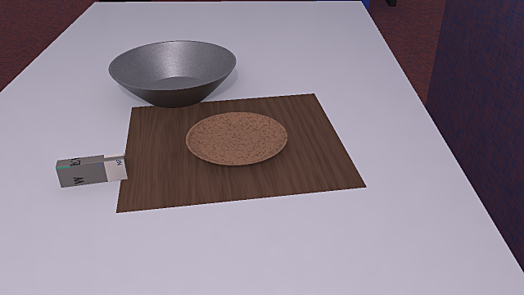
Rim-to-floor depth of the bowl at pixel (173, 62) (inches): 1.9 inches
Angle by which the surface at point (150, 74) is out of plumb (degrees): 45 deg
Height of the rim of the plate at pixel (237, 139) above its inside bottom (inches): 0.4 inches
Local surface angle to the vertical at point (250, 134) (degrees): 90 deg
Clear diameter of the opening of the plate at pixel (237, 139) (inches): 5.2 inches
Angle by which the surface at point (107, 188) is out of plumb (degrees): 90 deg
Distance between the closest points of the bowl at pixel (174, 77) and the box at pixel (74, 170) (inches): 5.0 inches
